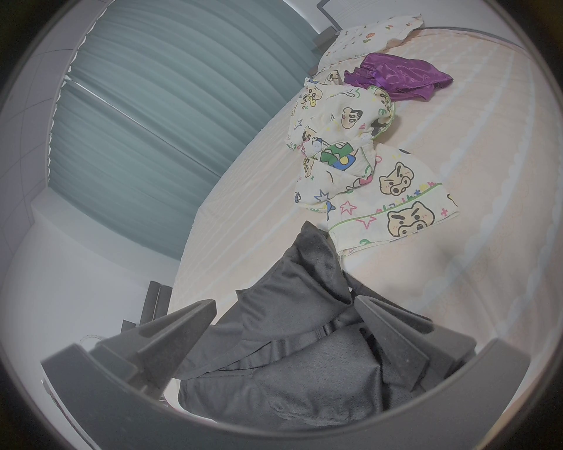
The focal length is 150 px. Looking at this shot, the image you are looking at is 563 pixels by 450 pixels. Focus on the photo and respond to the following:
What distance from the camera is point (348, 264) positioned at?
0.17m

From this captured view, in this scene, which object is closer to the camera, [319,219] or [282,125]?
[319,219]

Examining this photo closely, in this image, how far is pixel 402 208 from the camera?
5.76 inches

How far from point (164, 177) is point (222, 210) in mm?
1322

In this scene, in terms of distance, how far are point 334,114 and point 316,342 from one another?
31.6cm

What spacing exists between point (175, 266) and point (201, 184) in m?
1.54

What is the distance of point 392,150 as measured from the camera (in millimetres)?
172

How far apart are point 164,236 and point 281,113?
2192mm

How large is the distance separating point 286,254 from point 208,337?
11.26 inches

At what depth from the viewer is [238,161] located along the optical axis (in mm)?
987

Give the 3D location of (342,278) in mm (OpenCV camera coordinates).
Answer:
(69, 59, 159)

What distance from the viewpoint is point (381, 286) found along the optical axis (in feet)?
0.43

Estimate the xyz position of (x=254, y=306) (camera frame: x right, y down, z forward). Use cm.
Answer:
(-4.3, 13.3, 22.8)

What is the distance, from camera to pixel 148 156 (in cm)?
117.6

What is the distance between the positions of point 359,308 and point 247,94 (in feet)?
5.25

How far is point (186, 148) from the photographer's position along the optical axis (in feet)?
4.10

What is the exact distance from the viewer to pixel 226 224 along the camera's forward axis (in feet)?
1.72

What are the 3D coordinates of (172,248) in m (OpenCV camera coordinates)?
(-1.711, 0.369, 2.071)

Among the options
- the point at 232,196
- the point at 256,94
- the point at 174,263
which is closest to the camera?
the point at 232,196

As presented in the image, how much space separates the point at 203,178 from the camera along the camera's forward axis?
1.50 metres

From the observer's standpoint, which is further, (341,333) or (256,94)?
(256,94)

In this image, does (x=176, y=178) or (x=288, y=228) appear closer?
(x=288, y=228)

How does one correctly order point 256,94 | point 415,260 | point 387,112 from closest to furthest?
point 415,260 < point 387,112 < point 256,94
